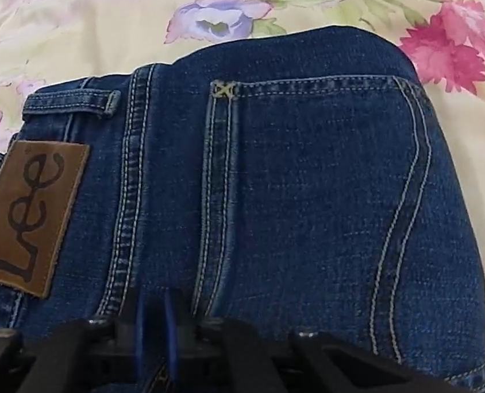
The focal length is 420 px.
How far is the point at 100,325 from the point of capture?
0.10 meters

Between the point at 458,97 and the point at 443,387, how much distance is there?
0.617ft

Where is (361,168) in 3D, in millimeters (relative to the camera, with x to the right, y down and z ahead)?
(45, -10, 160)

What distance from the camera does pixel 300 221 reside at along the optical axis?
146 millimetres

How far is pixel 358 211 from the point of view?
5.98 inches

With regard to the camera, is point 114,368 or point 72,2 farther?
point 72,2

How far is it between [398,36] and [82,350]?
0.25m

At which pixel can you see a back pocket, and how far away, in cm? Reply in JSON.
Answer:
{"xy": [324, 158], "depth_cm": 15.7}

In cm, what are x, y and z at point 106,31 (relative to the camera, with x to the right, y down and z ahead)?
(-10.8, -13.8, 32.6)

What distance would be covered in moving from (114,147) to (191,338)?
109 millimetres

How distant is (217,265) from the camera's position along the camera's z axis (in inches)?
5.60

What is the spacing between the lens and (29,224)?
0.18 metres

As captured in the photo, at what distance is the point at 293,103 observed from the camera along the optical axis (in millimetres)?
168

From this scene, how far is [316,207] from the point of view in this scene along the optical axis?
0.15 metres

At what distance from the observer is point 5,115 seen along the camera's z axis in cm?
30.2

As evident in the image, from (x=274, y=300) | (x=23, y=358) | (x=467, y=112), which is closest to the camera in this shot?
(x=23, y=358)

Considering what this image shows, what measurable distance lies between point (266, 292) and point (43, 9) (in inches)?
16.60

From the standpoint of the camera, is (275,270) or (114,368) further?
(275,270)
